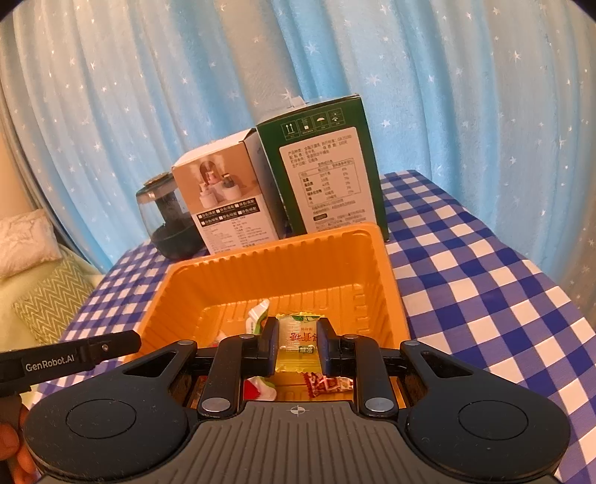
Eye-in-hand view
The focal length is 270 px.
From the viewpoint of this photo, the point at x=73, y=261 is 989 mm away.
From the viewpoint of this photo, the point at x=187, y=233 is 503 mm away.
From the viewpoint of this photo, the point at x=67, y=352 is 108 mm away.
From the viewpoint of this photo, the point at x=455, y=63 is 426 mm away.
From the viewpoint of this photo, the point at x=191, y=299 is 352 mm away.
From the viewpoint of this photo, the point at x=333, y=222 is 358 mm away.
